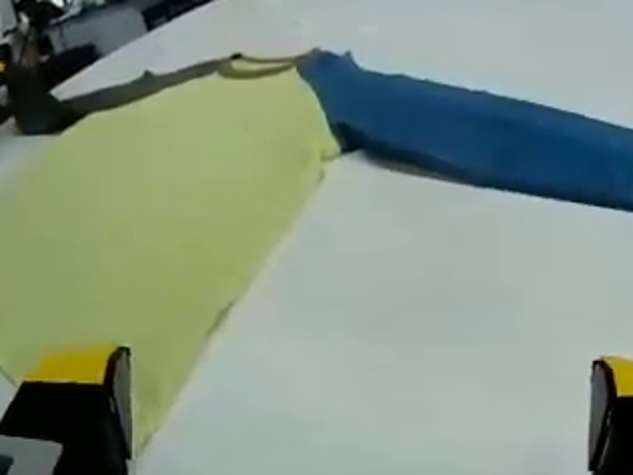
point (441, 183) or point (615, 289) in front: Point (615, 289).
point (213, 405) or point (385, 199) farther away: Point (385, 199).
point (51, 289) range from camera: 248 mm.
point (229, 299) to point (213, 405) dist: 60 mm.
